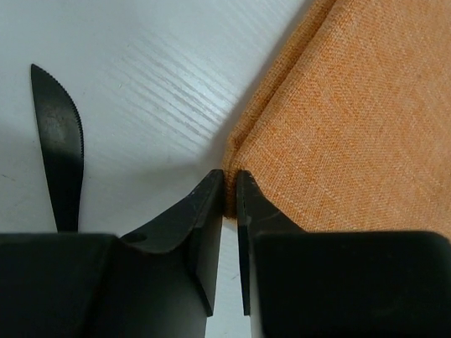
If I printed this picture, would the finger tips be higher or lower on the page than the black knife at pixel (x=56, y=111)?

Lower

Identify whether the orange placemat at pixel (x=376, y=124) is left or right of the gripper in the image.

Right

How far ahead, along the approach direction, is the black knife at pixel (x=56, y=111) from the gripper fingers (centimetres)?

0.5 cm

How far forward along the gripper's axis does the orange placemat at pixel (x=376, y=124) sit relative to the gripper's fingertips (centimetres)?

5.3 cm

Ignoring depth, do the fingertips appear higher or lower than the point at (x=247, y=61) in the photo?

Lower

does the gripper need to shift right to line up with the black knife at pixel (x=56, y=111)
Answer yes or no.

No

